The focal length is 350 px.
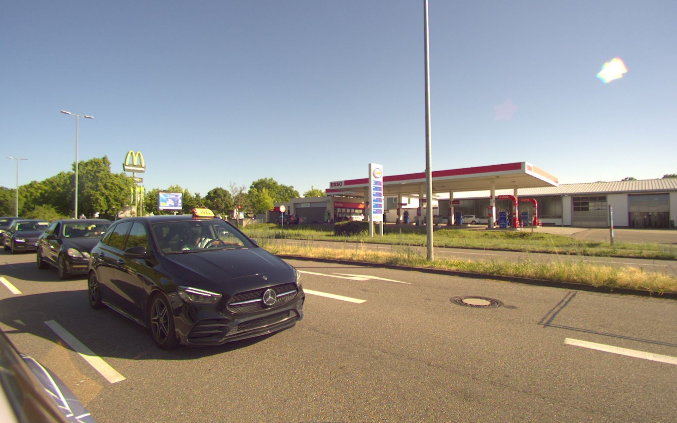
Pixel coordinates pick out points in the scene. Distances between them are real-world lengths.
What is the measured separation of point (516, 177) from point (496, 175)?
343cm

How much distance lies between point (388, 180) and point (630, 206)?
31391mm

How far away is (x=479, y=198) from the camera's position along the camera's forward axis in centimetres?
5576

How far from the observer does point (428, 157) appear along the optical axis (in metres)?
9.80

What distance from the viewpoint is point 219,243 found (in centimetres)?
600

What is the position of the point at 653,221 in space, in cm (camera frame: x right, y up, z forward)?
(4187, -141, 4603)

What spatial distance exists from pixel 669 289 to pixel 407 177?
32.5 meters

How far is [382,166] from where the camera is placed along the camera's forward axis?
32.9 m

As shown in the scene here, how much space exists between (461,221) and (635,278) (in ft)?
136

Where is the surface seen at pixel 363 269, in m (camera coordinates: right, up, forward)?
(0.82, -1.60, 9.80)

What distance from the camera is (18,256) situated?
14.9 m

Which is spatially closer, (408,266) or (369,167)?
(408,266)

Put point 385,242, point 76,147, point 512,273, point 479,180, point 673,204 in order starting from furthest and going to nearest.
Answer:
1. point 673,204
2. point 479,180
3. point 76,147
4. point 385,242
5. point 512,273

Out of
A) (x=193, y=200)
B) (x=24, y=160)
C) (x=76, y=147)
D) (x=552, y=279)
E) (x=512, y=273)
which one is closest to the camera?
(x=552, y=279)

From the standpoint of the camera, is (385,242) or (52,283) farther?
(385,242)

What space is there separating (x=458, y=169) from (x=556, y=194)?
23606 mm

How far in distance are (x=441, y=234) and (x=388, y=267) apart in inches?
932

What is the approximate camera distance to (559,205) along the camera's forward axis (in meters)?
48.9

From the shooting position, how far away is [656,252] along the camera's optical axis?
15891 mm

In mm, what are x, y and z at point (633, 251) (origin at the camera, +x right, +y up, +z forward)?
(14361, -1893, 16819)

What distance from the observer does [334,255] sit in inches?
453

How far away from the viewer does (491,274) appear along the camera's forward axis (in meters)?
8.11

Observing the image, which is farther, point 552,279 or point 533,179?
point 533,179
